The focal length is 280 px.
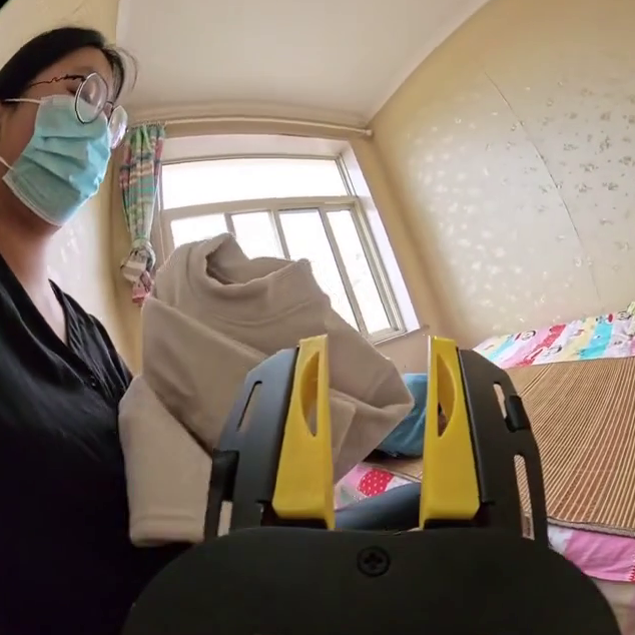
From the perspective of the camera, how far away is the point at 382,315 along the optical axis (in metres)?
2.94

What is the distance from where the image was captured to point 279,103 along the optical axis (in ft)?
8.68

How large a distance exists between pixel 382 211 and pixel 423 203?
462mm

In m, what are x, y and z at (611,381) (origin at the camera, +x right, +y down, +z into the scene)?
(1.064, 0.208, 0.627)

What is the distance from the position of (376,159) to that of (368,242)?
1117 millimetres

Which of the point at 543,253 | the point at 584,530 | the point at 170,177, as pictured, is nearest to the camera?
the point at 584,530

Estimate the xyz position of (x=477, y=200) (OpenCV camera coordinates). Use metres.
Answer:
(1.428, -1.129, 2.205)

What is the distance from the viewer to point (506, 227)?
2.02m

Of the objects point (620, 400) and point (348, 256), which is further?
point (348, 256)

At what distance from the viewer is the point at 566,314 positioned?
1666 mm

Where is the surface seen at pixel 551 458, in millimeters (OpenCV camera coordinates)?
(576, 347, 476)

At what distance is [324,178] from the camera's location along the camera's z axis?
10.413 feet

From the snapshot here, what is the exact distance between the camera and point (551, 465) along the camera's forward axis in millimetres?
451

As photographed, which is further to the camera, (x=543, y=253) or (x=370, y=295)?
(x=370, y=295)

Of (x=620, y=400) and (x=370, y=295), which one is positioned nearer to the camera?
(x=620, y=400)

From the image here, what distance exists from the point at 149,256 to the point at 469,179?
2766 millimetres

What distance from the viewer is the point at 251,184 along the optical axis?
9.191ft

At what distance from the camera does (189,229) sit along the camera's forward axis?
2444 mm

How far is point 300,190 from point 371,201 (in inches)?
31.15

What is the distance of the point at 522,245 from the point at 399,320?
1.46 m

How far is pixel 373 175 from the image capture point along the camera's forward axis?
3058 millimetres

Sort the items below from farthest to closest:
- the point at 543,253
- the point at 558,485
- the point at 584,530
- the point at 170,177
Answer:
the point at 170,177
the point at 543,253
the point at 558,485
the point at 584,530

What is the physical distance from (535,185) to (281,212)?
2387 millimetres
